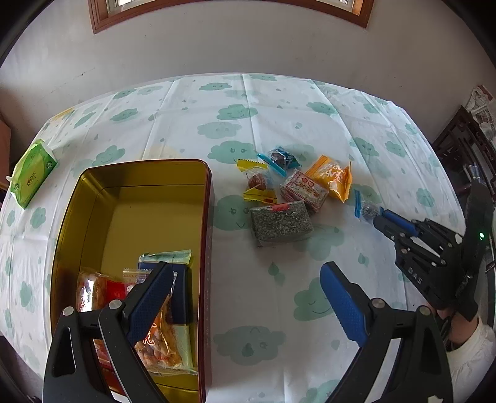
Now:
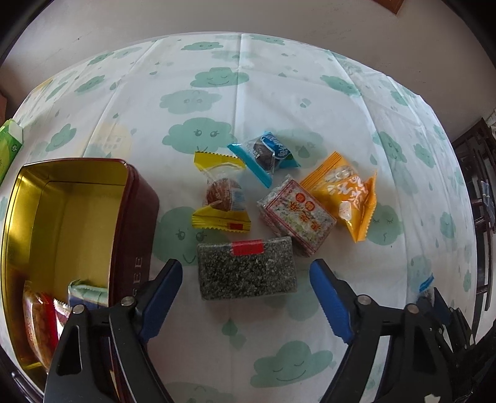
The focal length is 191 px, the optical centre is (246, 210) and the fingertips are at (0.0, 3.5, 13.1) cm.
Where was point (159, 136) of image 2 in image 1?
[204, 153]
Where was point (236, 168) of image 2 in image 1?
[263, 169]
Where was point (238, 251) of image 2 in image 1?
[275, 209]
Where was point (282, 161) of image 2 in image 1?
[290, 162]
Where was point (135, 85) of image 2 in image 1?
[170, 117]
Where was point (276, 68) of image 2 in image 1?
[274, 102]
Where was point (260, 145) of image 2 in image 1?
[276, 153]
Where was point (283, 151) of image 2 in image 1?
[290, 156]
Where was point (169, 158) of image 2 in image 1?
[215, 166]
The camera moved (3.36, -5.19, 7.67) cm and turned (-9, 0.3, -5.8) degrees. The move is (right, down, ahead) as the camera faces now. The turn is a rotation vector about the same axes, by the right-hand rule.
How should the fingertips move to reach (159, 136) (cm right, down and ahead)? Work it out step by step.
Match in image 1: (204, 153)
Lens distortion: too large to triangulate
Depth ≈ 15.8 cm
Right of the camera ≈ -8.3 cm
Down from the camera ≈ -7.0 cm
From the fingertips = (right, down, depth) − fingertips = (-8.3, -7.0, 15.8) − (0.0, 3.5, 13.1) = (-8.3, -10.5, 2.7) cm
Between the fingers? no
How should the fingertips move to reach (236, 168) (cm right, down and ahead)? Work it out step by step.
Match in image 1: (263, 169)
Lens distortion: small
Without the rotation = (263, 169) rotated by (9, -0.3, 5.8) degrees = (269, 138)
Disparity in x = 269 − 236 = 33 px
Pixels from centre = 269 − 246 = 23 px
Depth = (focal length × move right − pixels from centre × move ahead) ÷ disparity = (191 × 3.36 − 23 × 7.67) ÷ 33 = (641.76 − 176.41) ÷ 33 = 465.35 ÷ 33 = 14.1 cm
Right of the camera = (x − centre x) × depth ÷ focal length = (236 − 246) × 14.1 ÷ 191 = -0.7 cm
Down from the camera = (y − centre y) × depth ÷ focal length = (168 − 210) × 14.1 ÷ 191 = -3.1 cm
From the fingertips = (right, down, depth) − fingertips = (-0.7, -3.1, 14.1) − (0.0, 3.5, 13.1) = (-0.7, -6.6, 1.0) cm
Between the fingers? no
